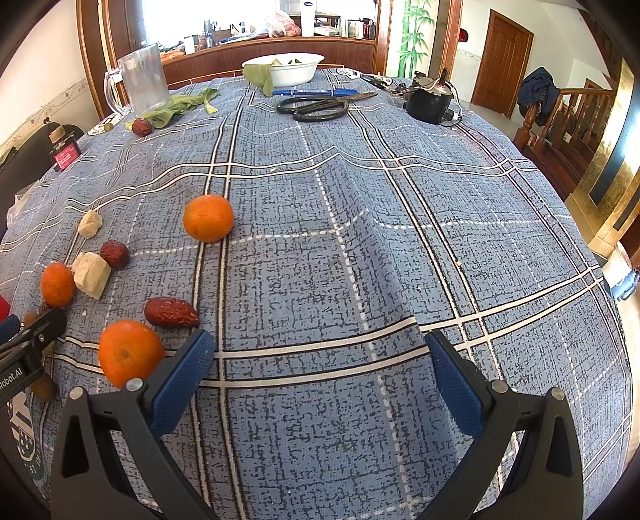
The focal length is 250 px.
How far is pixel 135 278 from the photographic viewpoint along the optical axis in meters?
0.13

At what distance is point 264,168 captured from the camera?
0.637 feet

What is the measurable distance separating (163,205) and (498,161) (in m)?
0.34

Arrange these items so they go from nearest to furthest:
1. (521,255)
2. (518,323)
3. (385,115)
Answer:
1. (518,323)
2. (521,255)
3. (385,115)

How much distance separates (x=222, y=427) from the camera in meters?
0.09

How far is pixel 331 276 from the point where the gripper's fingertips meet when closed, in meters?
0.03

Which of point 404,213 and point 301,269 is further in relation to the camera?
point 404,213

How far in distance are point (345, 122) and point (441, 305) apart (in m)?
0.23

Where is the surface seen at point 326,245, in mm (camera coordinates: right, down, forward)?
(5, -11, 145)

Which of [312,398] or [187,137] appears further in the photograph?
[187,137]

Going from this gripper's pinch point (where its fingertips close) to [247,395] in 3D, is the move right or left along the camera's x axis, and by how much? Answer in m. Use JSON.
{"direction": "left", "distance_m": 0.032}

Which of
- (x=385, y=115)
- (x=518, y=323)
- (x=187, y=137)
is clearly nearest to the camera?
(x=518, y=323)

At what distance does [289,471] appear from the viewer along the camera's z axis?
7.5 centimetres

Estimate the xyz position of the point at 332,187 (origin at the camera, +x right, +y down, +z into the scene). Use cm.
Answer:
(1.1, -5.5, 17.0)

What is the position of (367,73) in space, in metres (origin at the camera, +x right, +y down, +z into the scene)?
(0.178, -0.674, 0.665)

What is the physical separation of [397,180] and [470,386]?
16.5 cm

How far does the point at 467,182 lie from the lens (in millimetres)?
192

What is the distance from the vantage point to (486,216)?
166 mm

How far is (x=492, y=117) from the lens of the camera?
2.59 metres

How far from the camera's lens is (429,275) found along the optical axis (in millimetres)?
133

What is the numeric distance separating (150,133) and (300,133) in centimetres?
24.2

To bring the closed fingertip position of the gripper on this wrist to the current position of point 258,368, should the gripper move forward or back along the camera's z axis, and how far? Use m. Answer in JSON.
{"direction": "back", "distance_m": 0.026}

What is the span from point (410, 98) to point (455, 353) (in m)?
0.33

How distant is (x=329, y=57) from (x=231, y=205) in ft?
2.67

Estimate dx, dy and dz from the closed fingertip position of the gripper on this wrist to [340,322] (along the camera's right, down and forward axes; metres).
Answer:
(0.010, -0.009, -0.013)

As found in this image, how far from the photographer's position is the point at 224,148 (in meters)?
0.20

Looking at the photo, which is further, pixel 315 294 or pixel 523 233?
pixel 523 233
